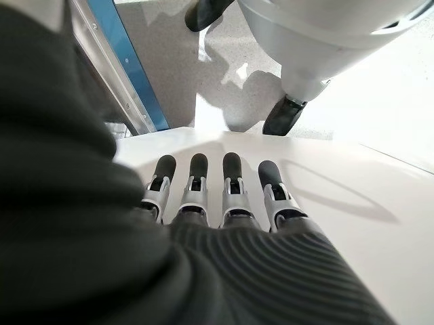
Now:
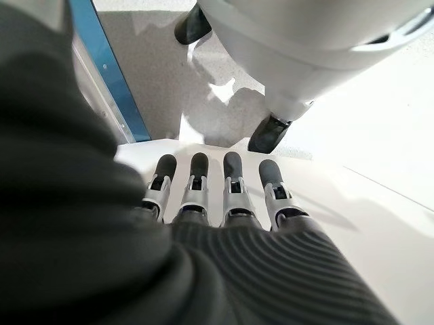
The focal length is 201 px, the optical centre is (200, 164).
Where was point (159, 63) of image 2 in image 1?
[171, 52]
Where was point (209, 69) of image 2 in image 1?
[221, 54]
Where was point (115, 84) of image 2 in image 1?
[136, 77]
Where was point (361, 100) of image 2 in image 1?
[377, 76]
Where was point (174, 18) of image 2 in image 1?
[184, 5]
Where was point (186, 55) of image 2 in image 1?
[198, 42]
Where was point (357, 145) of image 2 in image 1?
[373, 122]
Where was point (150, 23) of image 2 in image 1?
[160, 12]
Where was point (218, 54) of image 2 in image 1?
[230, 39]
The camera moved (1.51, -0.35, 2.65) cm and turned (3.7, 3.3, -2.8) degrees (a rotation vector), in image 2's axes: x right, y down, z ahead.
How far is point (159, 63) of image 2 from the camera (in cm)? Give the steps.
Same point in image 1: (171, 52)
Lens distortion: small
Without the rotation = (171, 52) rotated by (-3.7, -3.3, 2.8) degrees = (165, 66)
Parallax in x = 165 - 159 = 6 px, too small to triangulate
Depth ≈ 57.0 cm
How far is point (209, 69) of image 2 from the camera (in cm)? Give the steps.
Same point in image 1: (221, 54)
Lens distortion: small
Without the rotation = (221, 54) rotated by (-3.7, -3.3, 2.8) degrees = (214, 72)
Parallax in x = 214 - 209 = 5 px, too small to triangulate
Depth ≈ 54.2 cm
